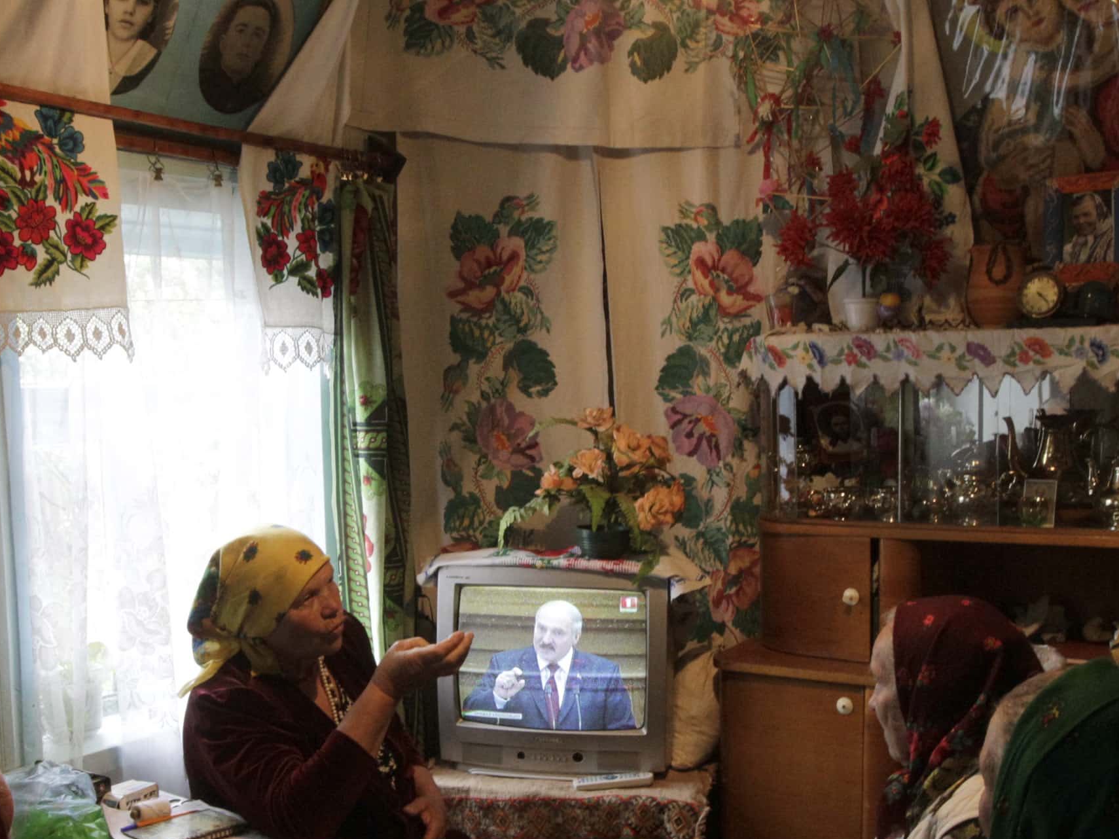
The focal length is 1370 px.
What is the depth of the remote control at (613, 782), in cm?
300.2
